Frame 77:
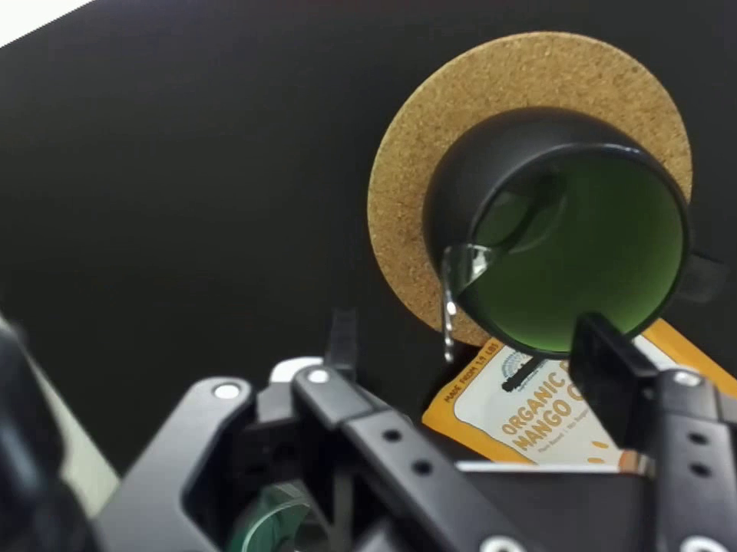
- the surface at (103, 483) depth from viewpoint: 0.385 m
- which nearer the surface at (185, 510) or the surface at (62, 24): the surface at (185, 510)
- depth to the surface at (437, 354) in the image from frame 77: 0.365 m
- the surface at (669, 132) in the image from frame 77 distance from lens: 0.307 m
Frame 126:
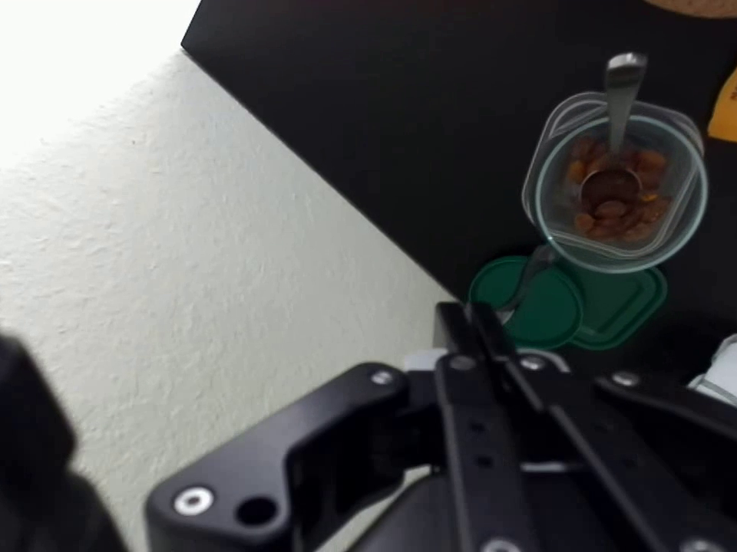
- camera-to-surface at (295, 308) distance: 0.359 m
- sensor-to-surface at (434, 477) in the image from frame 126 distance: 0.093 m
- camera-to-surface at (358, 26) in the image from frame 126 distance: 0.380 m
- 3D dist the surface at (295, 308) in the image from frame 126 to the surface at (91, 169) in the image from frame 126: 0.143 m
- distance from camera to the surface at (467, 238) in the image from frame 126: 0.443 m
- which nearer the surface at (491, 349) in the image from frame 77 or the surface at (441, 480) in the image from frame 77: the surface at (441, 480) in the image from frame 77
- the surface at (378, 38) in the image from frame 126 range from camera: 0.380 m
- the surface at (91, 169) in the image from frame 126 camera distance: 0.317 m
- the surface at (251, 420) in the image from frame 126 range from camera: 0.298 m
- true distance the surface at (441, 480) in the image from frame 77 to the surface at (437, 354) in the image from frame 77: 0.285 m
